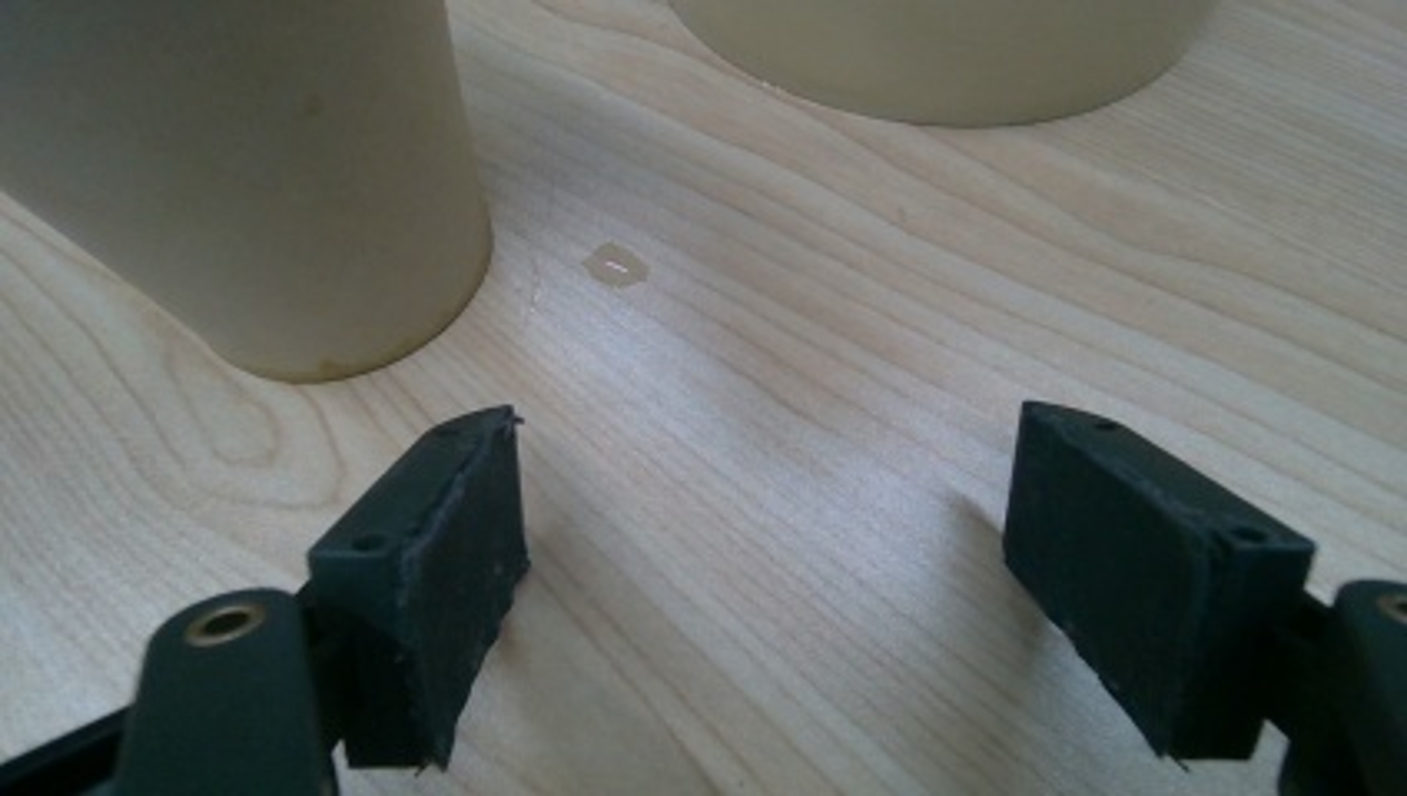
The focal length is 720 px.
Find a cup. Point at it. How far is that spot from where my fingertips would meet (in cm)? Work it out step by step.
Where the fingertips would meet: at (759, 439), depth ≈ 11.2 cm
Cup: at (930, 61), depth ≈ 13.8 cm
Forward = object depth - fingertip depth = 13.8 - 11.2 = 2.6 cm
Right of the fingertips ≈ 3.5 cm
Down from the fingertips ≈ -7.1 cm
Distance = √(forward² + right² + down²) = √(2.6² + 3.5² + (-7.1)²) = 8.3 cm
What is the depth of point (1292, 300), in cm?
12.6
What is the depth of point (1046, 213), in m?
0.136
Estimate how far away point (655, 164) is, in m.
0.143
